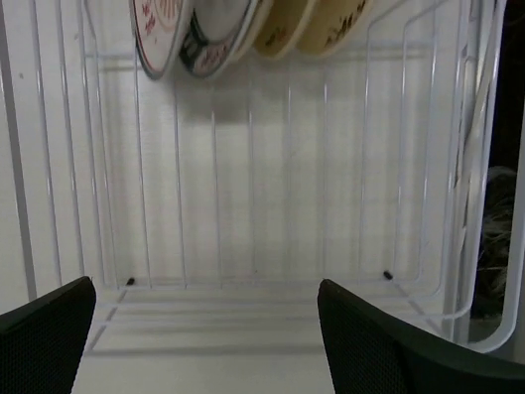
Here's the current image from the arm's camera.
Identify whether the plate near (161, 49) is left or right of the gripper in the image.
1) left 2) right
1
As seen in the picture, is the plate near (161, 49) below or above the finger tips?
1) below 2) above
2
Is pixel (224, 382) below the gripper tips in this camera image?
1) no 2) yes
2
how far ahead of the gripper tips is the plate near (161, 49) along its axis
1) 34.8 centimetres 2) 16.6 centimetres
2
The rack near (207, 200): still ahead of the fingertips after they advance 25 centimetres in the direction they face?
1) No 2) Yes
1
